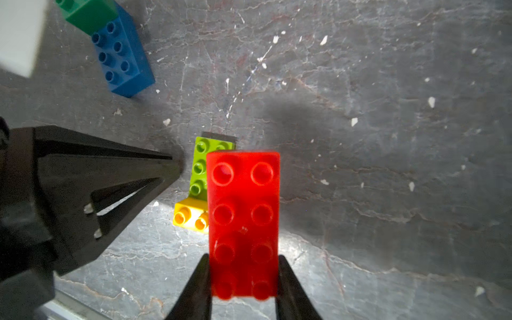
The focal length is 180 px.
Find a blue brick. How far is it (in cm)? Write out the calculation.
Position in the image: (121, 58)
Opposite edges: (98, 59), (140, 43)
Size in pixels = √((140 − 98)² + (59 − 43)²) = 45 px
Real size ≈ 3.5 cm
Depth = focal length × real size ÷ size in pixels = 180 × 3.5 ÷ 45 = 14.0 cm
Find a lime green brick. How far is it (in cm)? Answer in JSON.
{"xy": [199, 166], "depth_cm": 14.2}
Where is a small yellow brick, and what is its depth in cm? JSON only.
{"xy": [188, 218], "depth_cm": 13.0}
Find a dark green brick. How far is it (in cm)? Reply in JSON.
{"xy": [88, 11], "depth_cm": 13.2}
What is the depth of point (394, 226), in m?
0.128
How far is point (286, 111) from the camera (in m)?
0.139
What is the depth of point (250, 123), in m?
0.145
